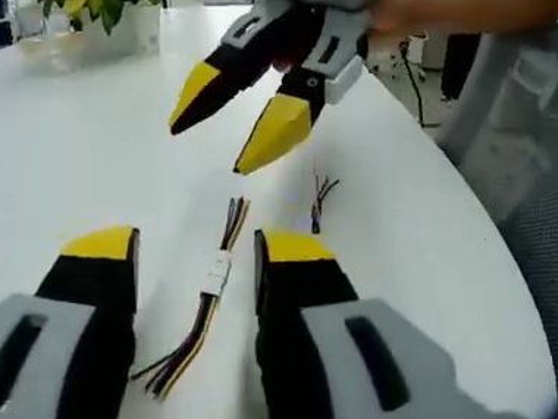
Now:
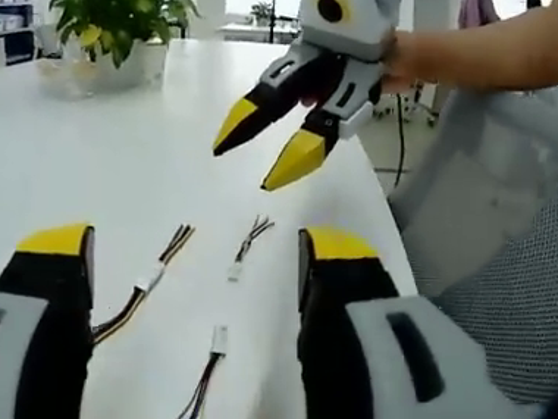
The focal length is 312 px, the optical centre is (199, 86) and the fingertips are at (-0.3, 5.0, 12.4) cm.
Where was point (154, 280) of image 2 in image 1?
[223, 276]
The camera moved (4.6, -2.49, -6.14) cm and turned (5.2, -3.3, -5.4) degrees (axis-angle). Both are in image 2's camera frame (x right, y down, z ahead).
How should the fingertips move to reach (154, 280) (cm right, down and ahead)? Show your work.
Match in image 1: (223, 276)
Lens distortion: too large to triangulate
Estimated depth ≈ 21.1 cm
Right of the camera ≈ -3.5 cm
Down from the camera ≈ 15.3 cm
Offset = (right, down, depth) - fingertips = (-3.5, 15.3, 21.1) - (-0.3, 5.0, 12.4) = (-3.2, 10.3, 8.7) cm
Would closing now pinch that exact spot? no
